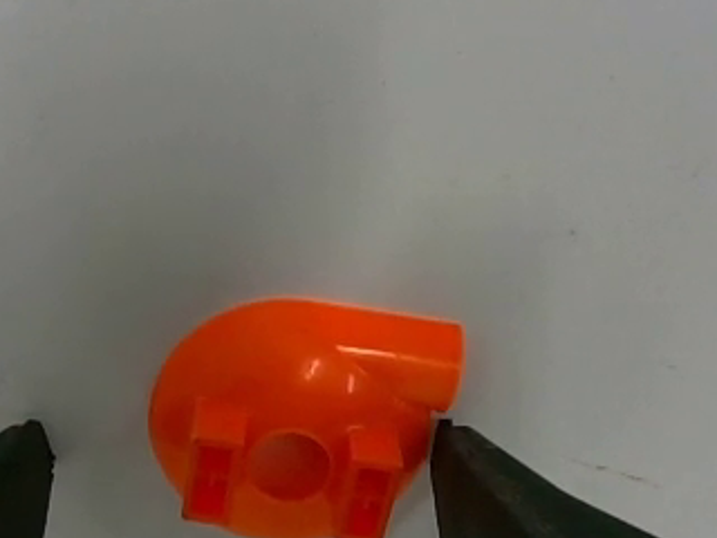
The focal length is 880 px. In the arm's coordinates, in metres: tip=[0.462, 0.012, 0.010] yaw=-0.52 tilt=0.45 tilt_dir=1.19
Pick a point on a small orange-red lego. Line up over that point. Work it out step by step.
Small orange-red lego: pixel (292, 406)
Spot straight below the gripper: (237, 449)
Gap right in the picture ≈ 0.010 m
Gap up in the picture ≈ 0.013 m
Picture right, in the arm's axes = (cos(yaw), sin(yaw)) = (cos(-0.52), sin(-0.52)) = (0.868, -0.497)
Picture up, in the arm's axes = (-sin(yaw), cos(yaw)) = (0.497, 0.868)
Move = gap right × picture right + gap up × picture up = 0.010 × (0.868, -0.497) + 0.013 × (0.497, 0.868) = (0.015, 0.006) m
Goal = tip + move = (0.462, 0.012) + (0.015, 0.006) = (0.477, 0.018) m
Length of the move = √(0.015² + 0.006²) = 0.016 m
Lined up already (within 0.02 m)? 0.016 < 0.02, so yes
